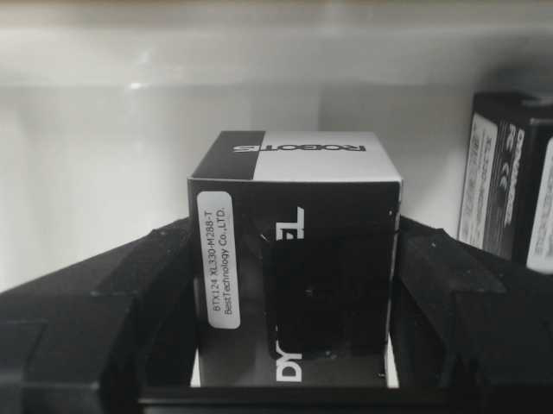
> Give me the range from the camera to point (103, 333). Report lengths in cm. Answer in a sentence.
Relative to the camera, point (103, 333) sits at a depth of 8.1 centimetres.
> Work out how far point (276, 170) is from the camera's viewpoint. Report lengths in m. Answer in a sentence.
In this image, the depth of point (276, 170) is roughly 0.122 metres.
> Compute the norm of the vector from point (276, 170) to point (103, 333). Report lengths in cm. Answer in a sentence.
Measured in 3D, the distance from point (276, 170) to point (103, 333) is 5.5 centimetres.
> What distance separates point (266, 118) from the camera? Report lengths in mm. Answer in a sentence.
Measured from the camera, point (266, 118) is 188 millimetres away.
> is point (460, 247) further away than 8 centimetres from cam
yes
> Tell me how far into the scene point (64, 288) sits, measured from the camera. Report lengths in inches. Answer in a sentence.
Along the camera's viewing axis, point (64, 288) is 3.7 inches out.
